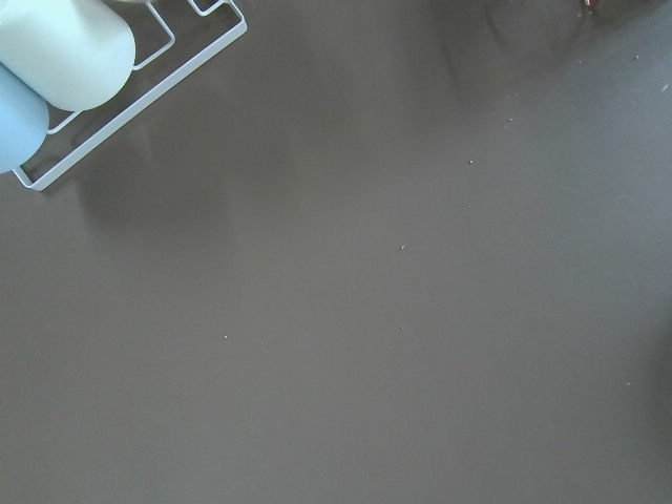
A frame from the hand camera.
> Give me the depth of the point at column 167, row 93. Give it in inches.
16.4
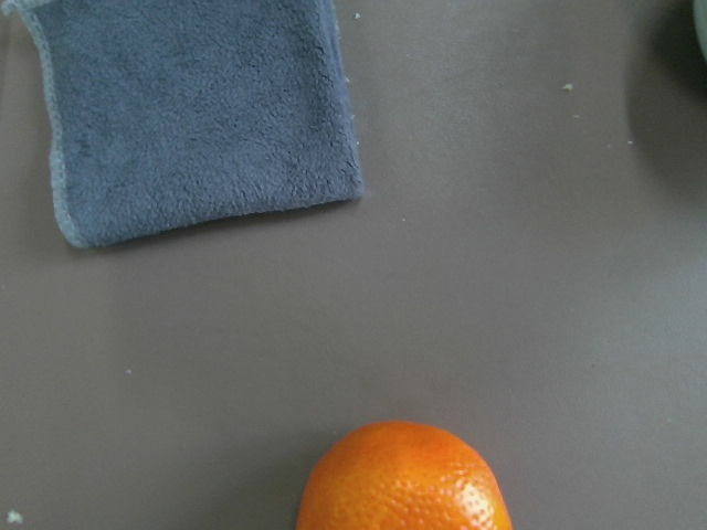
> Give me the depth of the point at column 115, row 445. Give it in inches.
8.2
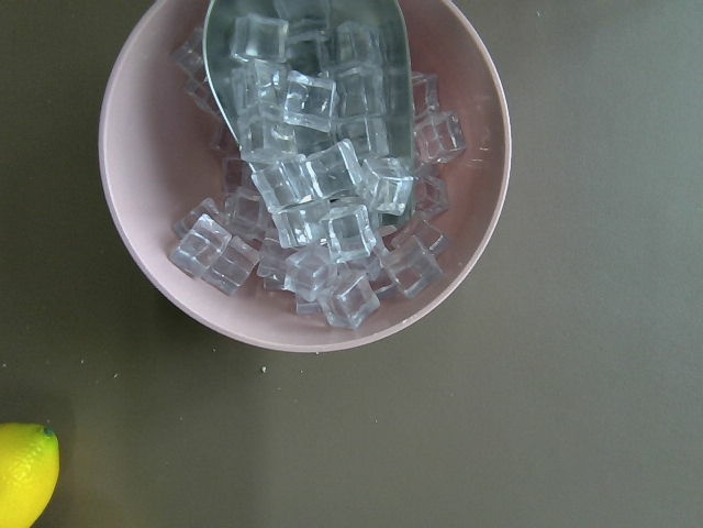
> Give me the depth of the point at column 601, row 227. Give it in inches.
13.9
